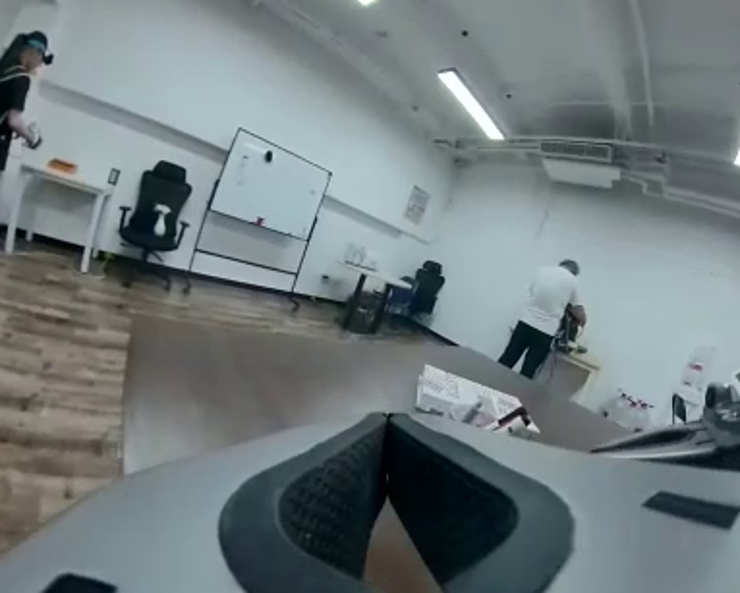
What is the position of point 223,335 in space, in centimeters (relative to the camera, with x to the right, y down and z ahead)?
(-28.5, 7.8, 53.7)

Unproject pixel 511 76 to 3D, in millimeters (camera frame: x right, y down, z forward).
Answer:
(1549, -2424, 2489)

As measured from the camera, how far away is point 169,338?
0.441 meters

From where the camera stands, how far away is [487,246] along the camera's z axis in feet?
13.748

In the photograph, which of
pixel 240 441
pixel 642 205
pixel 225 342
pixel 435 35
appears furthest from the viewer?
pixel 642 205

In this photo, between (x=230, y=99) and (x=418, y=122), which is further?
(x=418, y=122)

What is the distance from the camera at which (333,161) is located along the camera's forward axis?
3.355m

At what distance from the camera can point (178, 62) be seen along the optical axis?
1998mm

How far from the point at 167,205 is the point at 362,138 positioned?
2.448m

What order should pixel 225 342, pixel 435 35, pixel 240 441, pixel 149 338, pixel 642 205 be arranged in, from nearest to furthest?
1. pixel 240 441
2. pixel 149 338
3. pixel 225 342
4. pixel 435 35
5. pixel 642 205

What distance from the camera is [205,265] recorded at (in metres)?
2.901

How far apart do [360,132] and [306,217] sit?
134.9cm

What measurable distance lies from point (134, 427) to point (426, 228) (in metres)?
4.783

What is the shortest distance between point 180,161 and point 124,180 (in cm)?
57.3

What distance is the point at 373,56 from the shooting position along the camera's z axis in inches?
110.56

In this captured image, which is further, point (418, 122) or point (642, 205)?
point (418, 122)

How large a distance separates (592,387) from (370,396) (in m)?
3.660

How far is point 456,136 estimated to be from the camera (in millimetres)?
3950

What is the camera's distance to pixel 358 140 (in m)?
3.445

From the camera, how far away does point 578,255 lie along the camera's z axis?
3250mm

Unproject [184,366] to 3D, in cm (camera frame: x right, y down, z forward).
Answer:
(-27.6, 10.7, 39.4)

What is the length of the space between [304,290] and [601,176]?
406.0 cm
